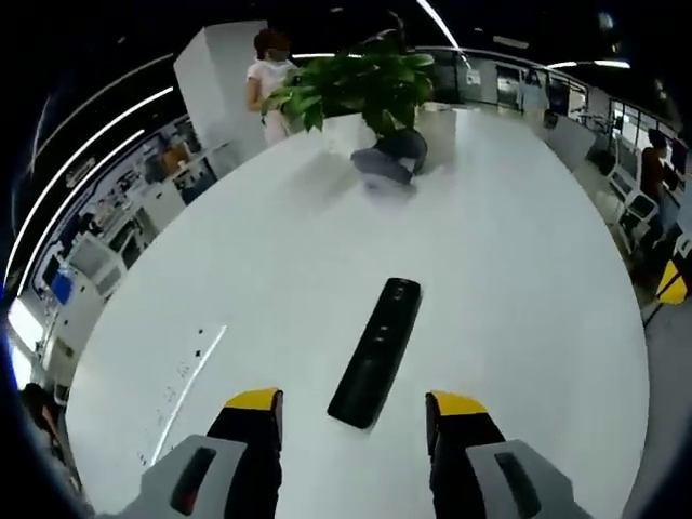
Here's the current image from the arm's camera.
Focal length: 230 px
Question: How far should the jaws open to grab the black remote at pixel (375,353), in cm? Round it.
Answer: Approximately 4 centimeters.

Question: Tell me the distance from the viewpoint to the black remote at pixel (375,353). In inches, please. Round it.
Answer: Approximately 8 inches.

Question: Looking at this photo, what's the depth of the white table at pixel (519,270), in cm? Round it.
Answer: Approximately 23 centimeters.

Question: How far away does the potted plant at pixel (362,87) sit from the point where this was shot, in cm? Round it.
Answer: Approximately 32 centimeters.

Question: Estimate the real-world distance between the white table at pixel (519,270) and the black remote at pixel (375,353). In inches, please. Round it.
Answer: Approximately 8 inches.

